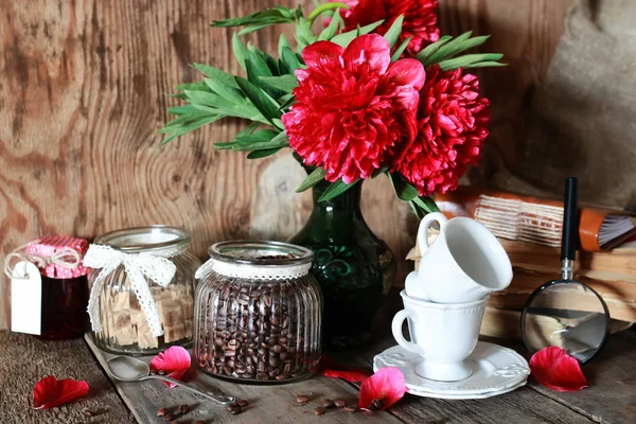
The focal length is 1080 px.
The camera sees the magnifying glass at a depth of 1042 millimeters.
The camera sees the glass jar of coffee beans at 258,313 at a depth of 941 millimeters.
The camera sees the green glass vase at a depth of 1034 millimeters.
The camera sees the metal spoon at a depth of 960 millimeters.
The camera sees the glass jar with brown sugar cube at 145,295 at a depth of 1005 millimeters.
